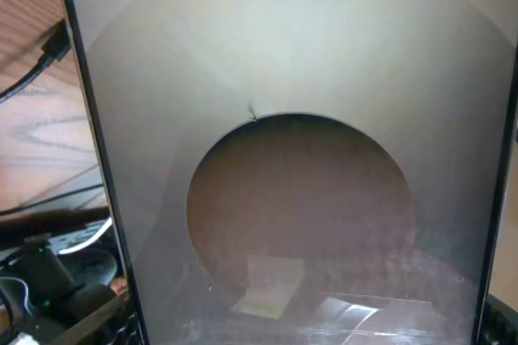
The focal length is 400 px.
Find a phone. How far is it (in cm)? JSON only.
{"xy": [303, 78], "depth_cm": 7.0}
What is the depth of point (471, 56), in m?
0.068
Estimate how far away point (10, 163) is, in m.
0.344
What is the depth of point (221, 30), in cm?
6.8
